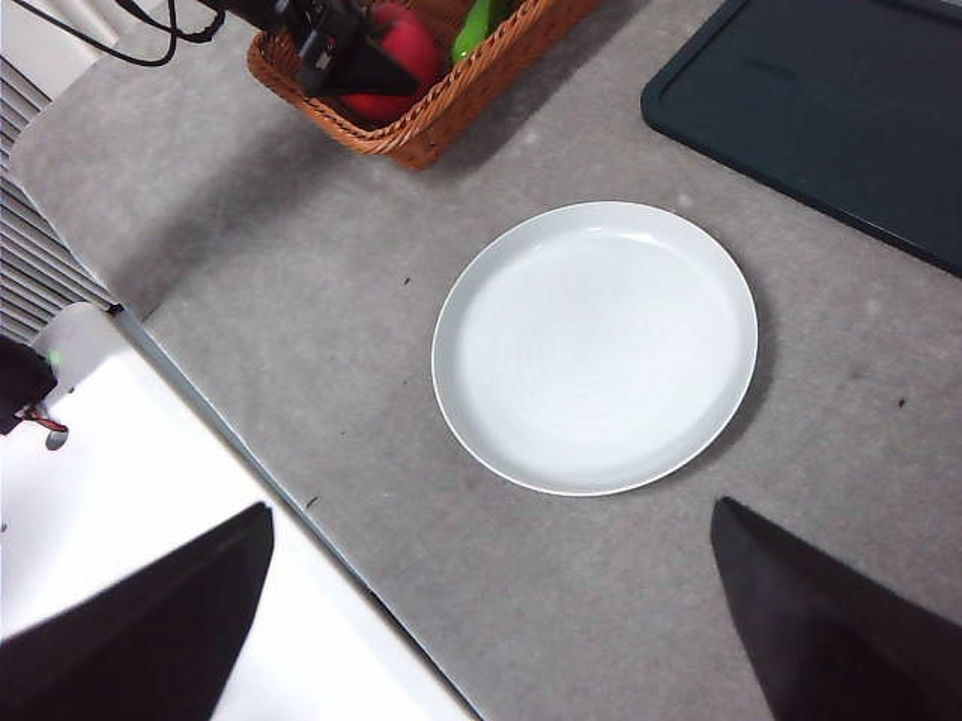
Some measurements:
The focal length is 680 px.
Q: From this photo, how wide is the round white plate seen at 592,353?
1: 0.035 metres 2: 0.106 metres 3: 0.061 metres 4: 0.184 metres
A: 4
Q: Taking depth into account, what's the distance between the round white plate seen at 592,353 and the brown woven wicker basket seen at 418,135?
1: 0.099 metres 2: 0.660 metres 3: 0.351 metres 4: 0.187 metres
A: 4
